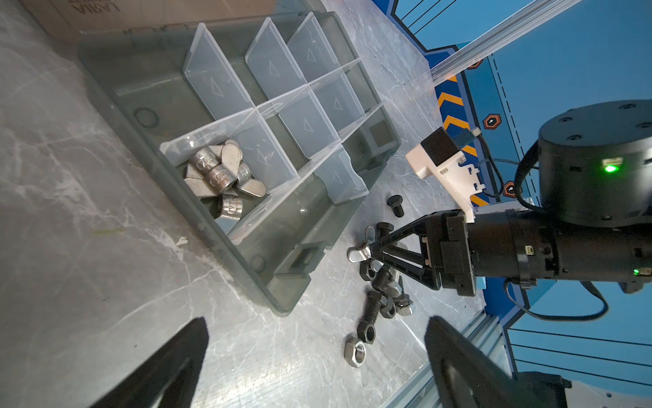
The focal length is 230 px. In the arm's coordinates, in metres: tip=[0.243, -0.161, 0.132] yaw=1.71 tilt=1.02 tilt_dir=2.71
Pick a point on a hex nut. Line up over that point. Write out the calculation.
Hex nut: pixel (354, 347)
Where the gripper would land: (213, 311)
Offset right in the picture ≈ 0.151 m
Offset up in the picture ≈ -0.043 m
Picture right, in the arm's axes = (cos(yaw), sin(yaw)) = (cos(1.71), sin(1.71)) = (-0.139, 0.990)
Picture up, in the arm's axes = (-sin(yaw), cos(yaw)) = (-0.990, -0.139)
Move = offset right · picture right + offset up · picture up = 0.151 · (-0.139, 0.990) + (-0.043) · (-0.990, -0.139) = (0.022, 0.155) m
Goal = tip + move = (0.243, -0.161) + (0.022, 0.155) = (0.265, -0.006) m
Distance to move = √(0.022² + 0.155²) = 0.157 m
Lined up to begin with (within 0.02 m)? 0.157 ≥ 0.02, so no
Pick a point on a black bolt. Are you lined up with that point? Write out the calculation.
Black bolt: pixel (395, 200)
Where the gripper would land: (213, 311)
Offset right in the picture ≈ 0.265 m
Offset up in the picture ≈ 0.141 m
Picture right, in the arm's axes = (cos(yaw), sin(yaw)) = (cos(1.71), sin(1.71)) = (-0.139, 0.990)
Picture up, in the arm's axes = (-sin(yaw), cos(yaw)) = (-0.990, -0.139)
Move = offset right · picture right + offset up · picture up = 0.265 · (-0.139, 0.990) + 0.141 · (-0.990, -0.139) = (-0.176, 0.243) m
Goal = tip + move = (0.243, -0.161) + (-0.176, 0.243) = (0.067, 0.082) m
Distance to move = √((-0.176)² + 0.243²) = 0.300 m
Lined up (within 0.02 m)? 0.300 ≥ 0.02, so no
